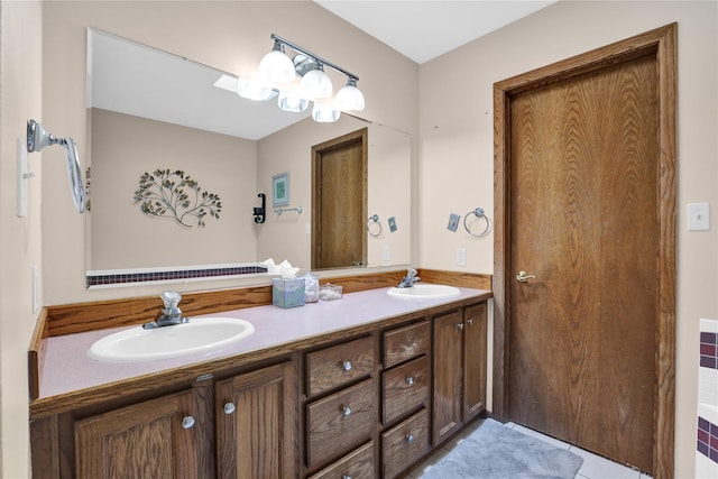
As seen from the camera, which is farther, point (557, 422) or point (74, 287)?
point (557, 422)

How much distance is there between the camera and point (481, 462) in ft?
5.47

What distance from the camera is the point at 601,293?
1.75 meters

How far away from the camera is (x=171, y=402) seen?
878mm

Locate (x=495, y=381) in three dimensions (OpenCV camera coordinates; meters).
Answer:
(0.83, 0.87, 2.05)

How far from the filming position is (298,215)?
183 cm

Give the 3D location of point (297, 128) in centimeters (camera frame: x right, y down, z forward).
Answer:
(-33, -60, 182)

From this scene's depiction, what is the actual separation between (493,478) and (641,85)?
1.99 meters

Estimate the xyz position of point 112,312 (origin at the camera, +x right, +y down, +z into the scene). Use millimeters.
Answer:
(-897, 265, 1229)

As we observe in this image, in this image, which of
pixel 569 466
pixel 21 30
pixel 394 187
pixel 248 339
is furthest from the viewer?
pixel 394 187

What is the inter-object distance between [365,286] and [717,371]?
5.24 feet

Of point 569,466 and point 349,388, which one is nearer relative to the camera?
point 349,388

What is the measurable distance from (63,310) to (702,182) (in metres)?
2.48

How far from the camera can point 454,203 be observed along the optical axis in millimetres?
2248

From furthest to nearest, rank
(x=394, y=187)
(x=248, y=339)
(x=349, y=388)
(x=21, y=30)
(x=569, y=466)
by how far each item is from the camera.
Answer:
(x=394, y=187) → (x=569, y=466) → (x=349, y=388) → (x=248, y=339) → (x=21, y=30)

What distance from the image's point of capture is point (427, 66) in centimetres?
241

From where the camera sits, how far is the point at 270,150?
1714 millimetres

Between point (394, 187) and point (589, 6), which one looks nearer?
point (589, 6)

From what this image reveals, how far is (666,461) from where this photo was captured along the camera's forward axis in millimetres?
1469

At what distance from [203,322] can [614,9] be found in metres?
2.34

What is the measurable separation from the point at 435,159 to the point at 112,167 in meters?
1.85

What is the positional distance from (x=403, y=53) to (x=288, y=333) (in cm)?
206

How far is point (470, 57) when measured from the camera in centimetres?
217
